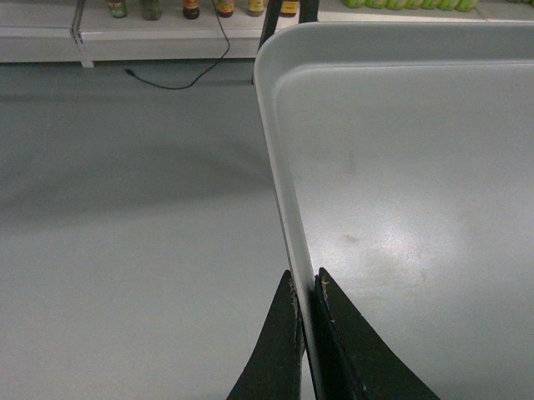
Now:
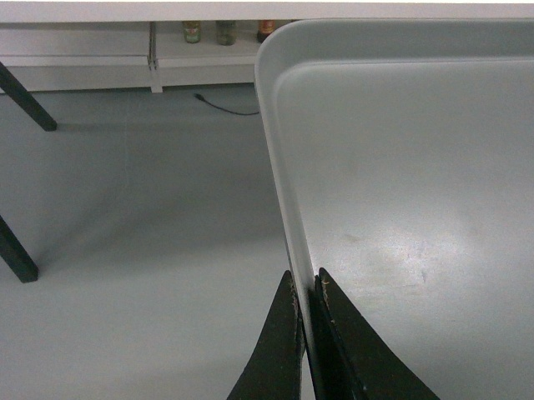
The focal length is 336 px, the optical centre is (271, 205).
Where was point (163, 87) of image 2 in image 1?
[93, 62]
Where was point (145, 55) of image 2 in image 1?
[67, 27]
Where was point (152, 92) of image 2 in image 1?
[82, 67]
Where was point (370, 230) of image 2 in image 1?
moved
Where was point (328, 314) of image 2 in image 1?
on the gripper
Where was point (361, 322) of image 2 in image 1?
on the gripper
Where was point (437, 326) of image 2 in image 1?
moved
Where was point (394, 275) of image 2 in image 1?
moved
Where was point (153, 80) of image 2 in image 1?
[80, 54]
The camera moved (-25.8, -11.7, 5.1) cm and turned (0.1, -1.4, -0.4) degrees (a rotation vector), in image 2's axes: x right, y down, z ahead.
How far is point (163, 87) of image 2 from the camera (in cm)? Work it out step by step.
Match in image 1: (93, 62)
Lens distortion: small
With the camera's turn undone = (93, 62) rotated by (-0.1, 1.4, 0.4) degrees = (104, 63)
Parallax in x = 104 - 163 = -59 px
Pixels from centre = 104 - 271 = -167 px
Depth = (focal length · move right - pixels from centre · move ahead) / parallax = (336 · (-25.8) - (-167) · 5.1) / (-59) = (-8668.8 - (-851.7)) / (-59) = -7817.1 / (-59) = 132.5 cm
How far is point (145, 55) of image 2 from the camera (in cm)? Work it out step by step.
Match in image 1: (67, 27)
Lens distortion: small
With the camera's turn undone = (67, 27) rotated by (-0.1, 1.4, 0.4) degrees = (79, 29)
Parallax in x = 79 - 145 = -66 px
Pixels from centre = 79 - 271 = -192 px
Depth = (focal length · move right - pixels from centre · move ahead) / parallax = (336 · (-25.8) - (-192) · 5.1) / (-66) = (-8668.8 - (-979.2)) / (-66) = -7689.6 / (-66) = 116.5 cm
